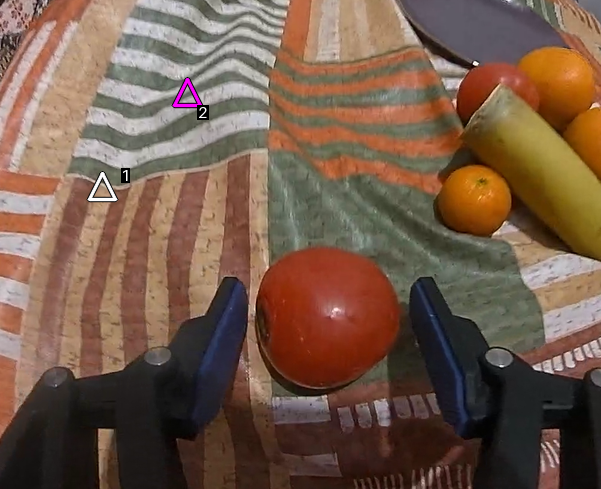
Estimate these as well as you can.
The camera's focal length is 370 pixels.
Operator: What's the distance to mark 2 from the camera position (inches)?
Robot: 7.4 inches.
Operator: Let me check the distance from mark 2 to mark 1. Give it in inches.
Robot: 2.8 inches.
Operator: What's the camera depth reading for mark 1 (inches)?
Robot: 6.8 inches.
